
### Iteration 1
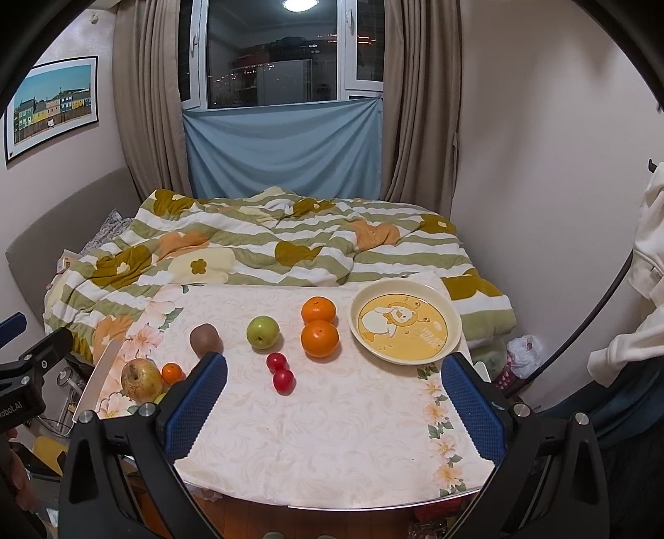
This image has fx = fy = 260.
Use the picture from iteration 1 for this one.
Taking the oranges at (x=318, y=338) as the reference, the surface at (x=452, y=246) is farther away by 60.8 centimetres.
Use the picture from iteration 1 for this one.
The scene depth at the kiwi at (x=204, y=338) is 36.9 centimetres.

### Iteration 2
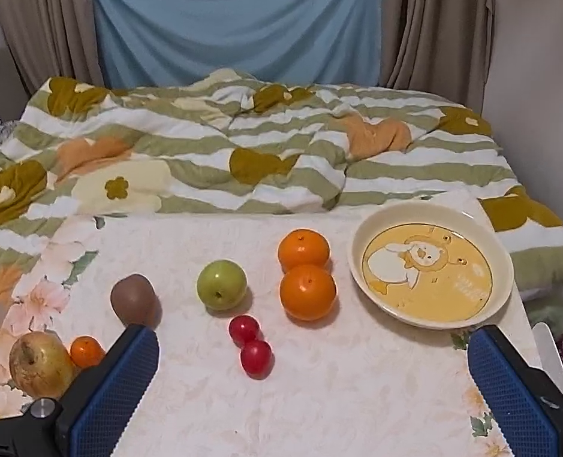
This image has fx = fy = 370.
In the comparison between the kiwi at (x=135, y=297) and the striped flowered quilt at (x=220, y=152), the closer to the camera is the kiwi.
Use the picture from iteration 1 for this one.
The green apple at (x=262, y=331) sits 37.9 centimetres from the camera.

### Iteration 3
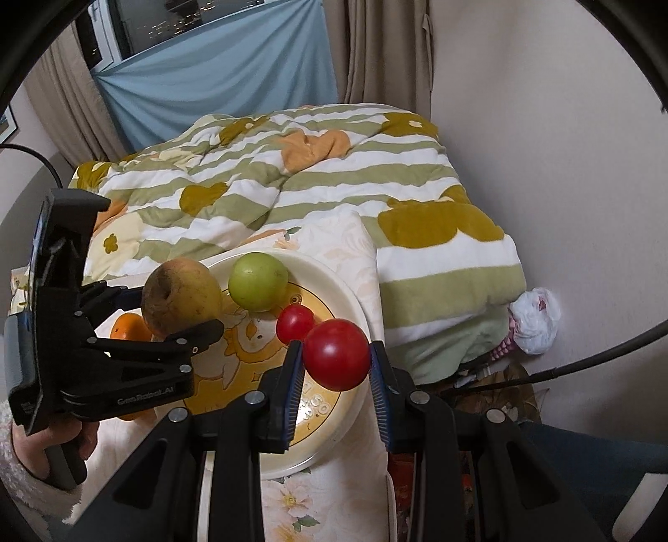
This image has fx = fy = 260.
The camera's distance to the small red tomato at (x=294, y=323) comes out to 20.0 centimetres.
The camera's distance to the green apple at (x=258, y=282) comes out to 19.9 centimetres.
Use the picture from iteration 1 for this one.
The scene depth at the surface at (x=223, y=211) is 105.7 centimetres.

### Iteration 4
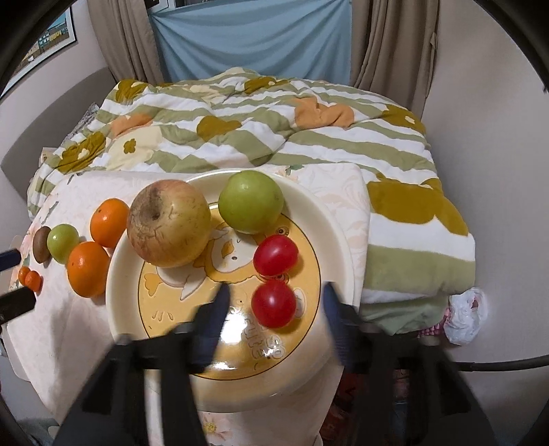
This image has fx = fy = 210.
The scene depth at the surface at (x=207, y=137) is 58.5 centimetres.
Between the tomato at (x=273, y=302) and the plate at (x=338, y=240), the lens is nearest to the tomato.
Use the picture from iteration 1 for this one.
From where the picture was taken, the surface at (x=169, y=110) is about 101.6 centimetres away.
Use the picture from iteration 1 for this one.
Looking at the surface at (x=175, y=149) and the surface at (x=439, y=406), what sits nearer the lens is the surface at (x=439, y=406).
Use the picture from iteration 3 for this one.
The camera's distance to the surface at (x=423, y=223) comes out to 40.8 centimetres.
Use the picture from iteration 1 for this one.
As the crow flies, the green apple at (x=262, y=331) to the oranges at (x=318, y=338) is 8.8 centimetres.
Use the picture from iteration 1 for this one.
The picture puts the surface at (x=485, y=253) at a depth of 104.1 centimetres.
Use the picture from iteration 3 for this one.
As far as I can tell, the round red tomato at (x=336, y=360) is 10.3 centimetres from the camera.
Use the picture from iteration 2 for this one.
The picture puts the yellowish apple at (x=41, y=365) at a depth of 28.7 centimetres.
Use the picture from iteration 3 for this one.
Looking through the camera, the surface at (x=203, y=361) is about 21.2 centimetres away.
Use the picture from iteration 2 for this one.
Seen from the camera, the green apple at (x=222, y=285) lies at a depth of 37.4 centimetres.
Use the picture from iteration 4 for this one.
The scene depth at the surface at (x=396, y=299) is 31.6 centimetres.
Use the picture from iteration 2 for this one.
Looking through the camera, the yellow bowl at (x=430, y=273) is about 41.1 centimetres away.
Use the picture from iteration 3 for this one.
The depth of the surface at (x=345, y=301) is 20.4 centimetres.
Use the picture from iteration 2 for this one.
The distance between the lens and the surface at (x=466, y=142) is 98.3 centimetres.
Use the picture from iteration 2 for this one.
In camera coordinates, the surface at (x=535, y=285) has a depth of 55.6 centimetres.
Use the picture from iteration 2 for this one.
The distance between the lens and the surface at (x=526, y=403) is 6.5 centimetres.
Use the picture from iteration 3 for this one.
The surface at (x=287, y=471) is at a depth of 13.7 centimetres.
